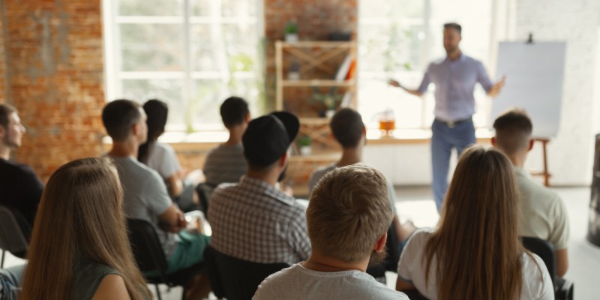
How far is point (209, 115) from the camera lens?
24.1 ft

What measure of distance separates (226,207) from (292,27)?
4320 mm

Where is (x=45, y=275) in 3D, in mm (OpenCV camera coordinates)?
(-720, 355, 1695)

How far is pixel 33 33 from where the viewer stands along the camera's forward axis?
6.59 metres

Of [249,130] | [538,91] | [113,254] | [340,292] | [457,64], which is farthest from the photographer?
[538,91]

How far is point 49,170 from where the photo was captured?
22.4ft

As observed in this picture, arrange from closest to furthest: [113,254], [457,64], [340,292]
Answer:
[340,292] → [113,254] → [457,64]

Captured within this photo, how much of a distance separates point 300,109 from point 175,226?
4.06 metres

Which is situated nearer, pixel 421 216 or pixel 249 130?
pixel 249 130

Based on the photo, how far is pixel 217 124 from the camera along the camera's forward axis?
737 cm

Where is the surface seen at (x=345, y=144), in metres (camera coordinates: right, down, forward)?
(0.25, -0.03, 3.35)

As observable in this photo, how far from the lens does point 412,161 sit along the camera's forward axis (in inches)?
285

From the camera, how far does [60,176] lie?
1.74 m

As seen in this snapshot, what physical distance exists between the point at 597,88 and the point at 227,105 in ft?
16.4

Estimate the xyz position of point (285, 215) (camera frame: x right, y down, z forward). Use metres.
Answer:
(-0.06, 0.28, 2.52)

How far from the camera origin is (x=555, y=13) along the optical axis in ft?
22.8

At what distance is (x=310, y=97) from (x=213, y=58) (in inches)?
50.9

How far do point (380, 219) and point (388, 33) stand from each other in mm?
6268

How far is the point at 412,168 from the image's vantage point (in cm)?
727

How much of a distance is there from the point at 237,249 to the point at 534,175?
5.10 metres

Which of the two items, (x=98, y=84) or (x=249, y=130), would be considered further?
(x=98, y=84)

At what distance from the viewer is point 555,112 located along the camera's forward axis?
649cm

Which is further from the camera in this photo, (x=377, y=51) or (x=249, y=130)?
(x=377, y=51)
